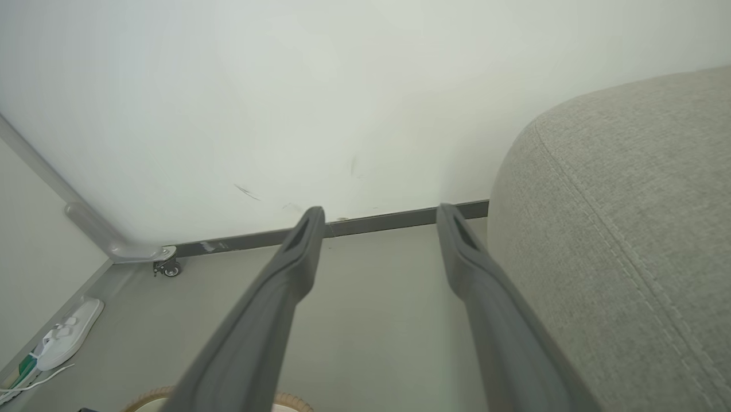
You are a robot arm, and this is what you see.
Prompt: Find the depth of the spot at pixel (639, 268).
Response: 13.2cm

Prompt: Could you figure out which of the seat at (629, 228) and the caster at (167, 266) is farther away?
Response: The caster

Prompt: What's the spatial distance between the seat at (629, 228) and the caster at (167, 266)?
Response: 89.8cm

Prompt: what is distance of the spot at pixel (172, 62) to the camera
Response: 47.2cm

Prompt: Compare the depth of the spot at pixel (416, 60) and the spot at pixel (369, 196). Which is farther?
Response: The spot at pixel (369, 196)

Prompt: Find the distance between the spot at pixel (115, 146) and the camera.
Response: 59.6cm

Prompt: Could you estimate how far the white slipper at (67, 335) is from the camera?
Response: 63.3cm

